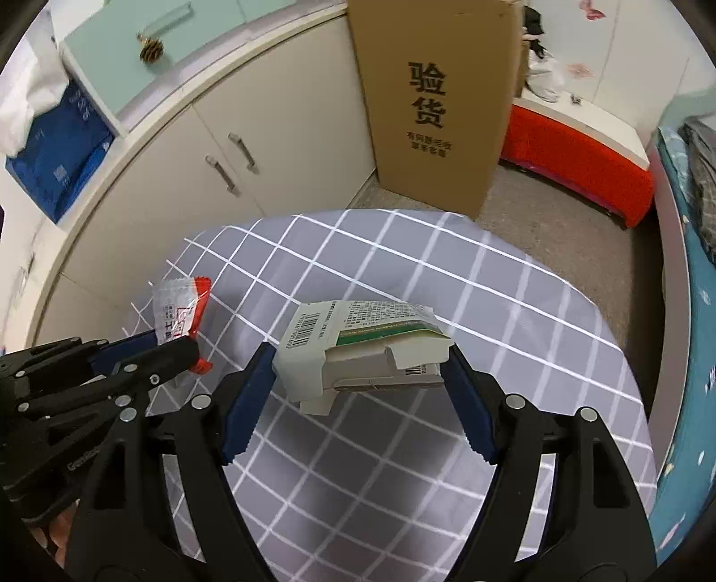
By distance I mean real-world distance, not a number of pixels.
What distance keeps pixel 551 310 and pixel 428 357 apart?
0.13m

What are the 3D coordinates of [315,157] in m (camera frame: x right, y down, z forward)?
(-0.130, -0.341, 0.742)

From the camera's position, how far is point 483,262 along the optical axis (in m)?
0.19

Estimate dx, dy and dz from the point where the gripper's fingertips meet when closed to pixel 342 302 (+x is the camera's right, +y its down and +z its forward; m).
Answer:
(-0.010, -0.023, 0.013)

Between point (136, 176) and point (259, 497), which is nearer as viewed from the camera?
point (259, 497)

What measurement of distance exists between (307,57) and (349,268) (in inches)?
24.48

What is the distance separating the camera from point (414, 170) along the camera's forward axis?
0.95 meters

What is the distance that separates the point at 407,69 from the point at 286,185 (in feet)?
1.55

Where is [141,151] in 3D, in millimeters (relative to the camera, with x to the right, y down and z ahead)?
(-365, -207, 316)

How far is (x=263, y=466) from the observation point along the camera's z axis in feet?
0.50

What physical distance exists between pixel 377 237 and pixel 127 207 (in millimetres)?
440

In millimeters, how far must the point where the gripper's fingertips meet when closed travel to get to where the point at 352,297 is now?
70

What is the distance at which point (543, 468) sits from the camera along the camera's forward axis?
11.8cm

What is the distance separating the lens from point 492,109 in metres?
0.58

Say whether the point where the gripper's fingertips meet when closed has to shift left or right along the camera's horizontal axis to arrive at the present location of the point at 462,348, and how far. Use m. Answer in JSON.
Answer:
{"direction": "right", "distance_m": 0.066}

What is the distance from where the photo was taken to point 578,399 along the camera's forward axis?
0.434ft

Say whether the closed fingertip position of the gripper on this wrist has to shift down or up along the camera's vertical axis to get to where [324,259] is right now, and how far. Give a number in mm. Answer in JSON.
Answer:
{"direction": "up", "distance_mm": 49}

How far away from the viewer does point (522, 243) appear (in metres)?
0.94

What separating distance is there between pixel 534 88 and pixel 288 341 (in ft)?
4.08

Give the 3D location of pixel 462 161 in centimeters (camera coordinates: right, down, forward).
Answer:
(33.2, -37.1, 80.4)

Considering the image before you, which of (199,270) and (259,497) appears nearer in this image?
(259,497)

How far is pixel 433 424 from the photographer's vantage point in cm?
15.0

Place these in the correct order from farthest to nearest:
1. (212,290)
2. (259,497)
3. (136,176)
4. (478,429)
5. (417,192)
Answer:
(417,192)
(136,176)
(212,290)
(259,497)
(478,429)

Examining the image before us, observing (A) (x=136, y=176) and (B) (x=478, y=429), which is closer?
(B) (x=478, y=429)

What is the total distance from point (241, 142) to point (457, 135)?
0.61 meters

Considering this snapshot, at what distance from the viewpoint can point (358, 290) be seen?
0.20m

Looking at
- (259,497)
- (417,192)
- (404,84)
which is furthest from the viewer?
(417,192)
